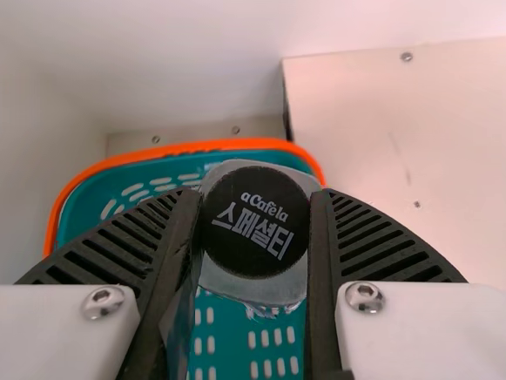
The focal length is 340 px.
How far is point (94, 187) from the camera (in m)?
0.355
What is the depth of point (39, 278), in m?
0.075
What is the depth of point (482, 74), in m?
0.450
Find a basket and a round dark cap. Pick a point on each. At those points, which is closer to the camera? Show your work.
Basket: at (235, 344), depth ≈ 46.0 cm
Round dark cap: at (256, 209), depth ≈ 11.2 cm
Comparison: 11.2 < 46.0
Answer: round dark cap
